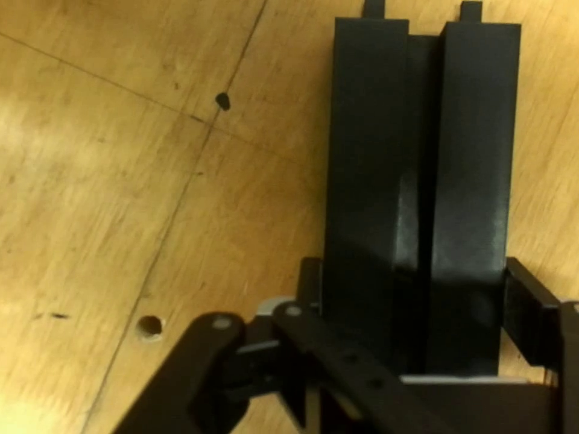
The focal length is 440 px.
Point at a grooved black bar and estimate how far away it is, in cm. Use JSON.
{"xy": [479, 44], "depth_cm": 14.7}
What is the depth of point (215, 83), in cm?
16.5
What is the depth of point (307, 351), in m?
0.10
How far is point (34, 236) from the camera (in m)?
0.17
